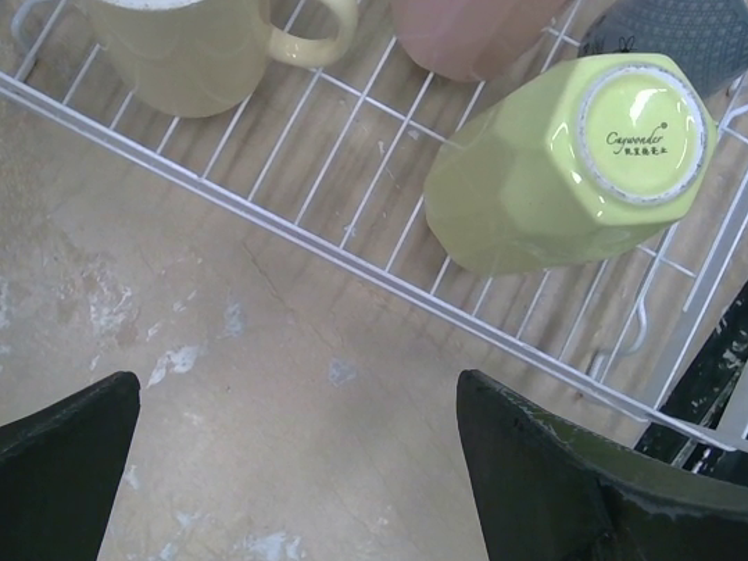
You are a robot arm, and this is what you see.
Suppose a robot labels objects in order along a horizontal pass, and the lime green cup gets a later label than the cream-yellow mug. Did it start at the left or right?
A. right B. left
B
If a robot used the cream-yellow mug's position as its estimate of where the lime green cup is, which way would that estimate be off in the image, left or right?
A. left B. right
A
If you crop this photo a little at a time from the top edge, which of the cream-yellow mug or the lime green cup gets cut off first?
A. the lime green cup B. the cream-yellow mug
B
